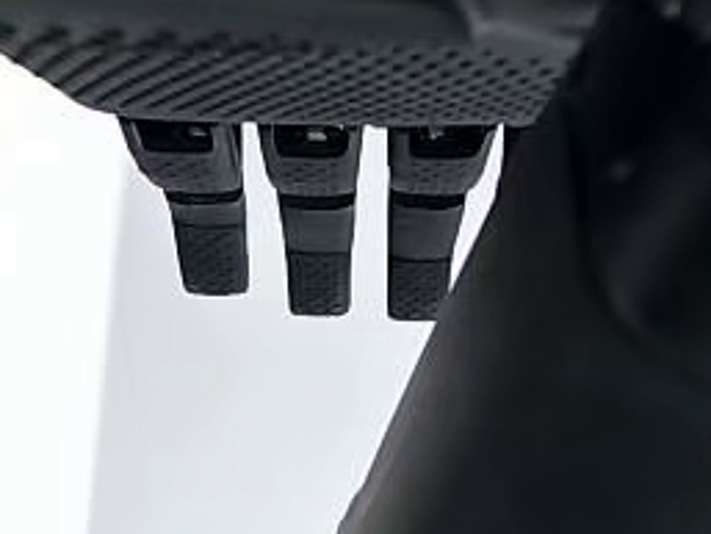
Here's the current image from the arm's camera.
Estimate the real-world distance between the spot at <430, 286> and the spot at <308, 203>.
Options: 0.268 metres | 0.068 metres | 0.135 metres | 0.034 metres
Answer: 0.034 metres
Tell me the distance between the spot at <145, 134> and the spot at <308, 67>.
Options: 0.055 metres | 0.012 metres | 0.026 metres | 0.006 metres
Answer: 0.055 metres
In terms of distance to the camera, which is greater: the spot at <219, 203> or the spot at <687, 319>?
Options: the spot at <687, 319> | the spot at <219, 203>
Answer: the spot at <219, 203>
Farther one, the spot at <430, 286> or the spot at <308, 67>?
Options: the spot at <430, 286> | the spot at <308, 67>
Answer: the spot at <430, 286>
